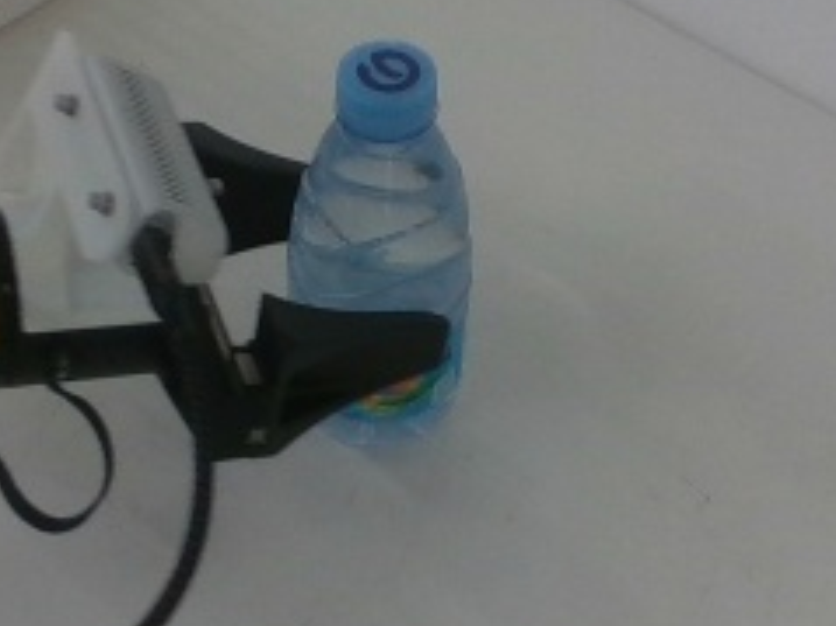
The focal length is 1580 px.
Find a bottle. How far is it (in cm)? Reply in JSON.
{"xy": [376, 236], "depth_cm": 49.5}
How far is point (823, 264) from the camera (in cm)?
65.9
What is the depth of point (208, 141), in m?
0.532
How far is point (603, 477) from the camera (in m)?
0.587
